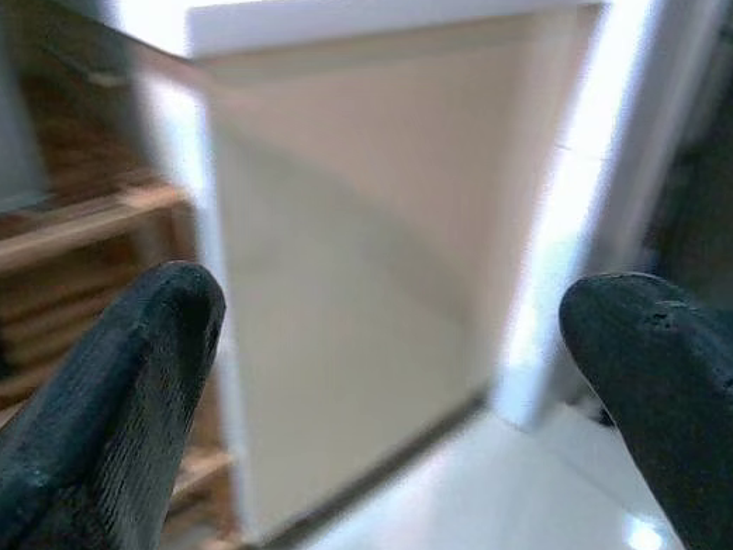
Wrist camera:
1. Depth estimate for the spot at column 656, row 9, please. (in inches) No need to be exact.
27 in
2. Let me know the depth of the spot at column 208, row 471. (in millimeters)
676 mm
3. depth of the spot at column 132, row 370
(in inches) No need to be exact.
3 in
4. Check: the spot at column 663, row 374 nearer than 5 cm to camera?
nope
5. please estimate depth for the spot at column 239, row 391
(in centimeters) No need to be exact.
60 cm
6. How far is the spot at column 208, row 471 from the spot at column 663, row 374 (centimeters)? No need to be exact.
68 cm
